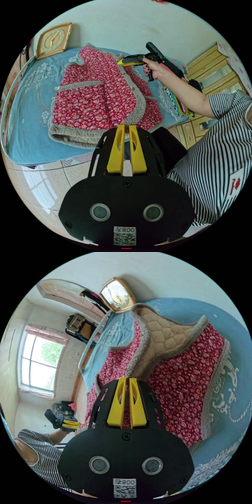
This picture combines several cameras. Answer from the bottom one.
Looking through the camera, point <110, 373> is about 45.3 cm away.
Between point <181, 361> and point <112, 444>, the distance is 29.0 cm.
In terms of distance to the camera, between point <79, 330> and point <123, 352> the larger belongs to point <79, 330>.
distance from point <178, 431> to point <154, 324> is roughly 45.5 cm
